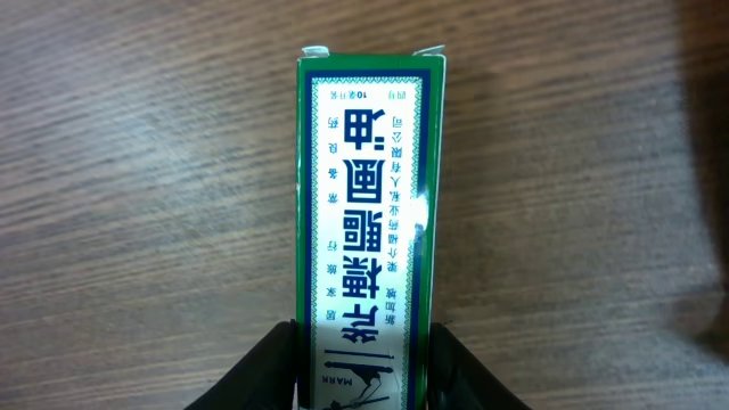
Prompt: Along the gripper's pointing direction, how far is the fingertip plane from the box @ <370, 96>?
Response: 0.7 centimeters

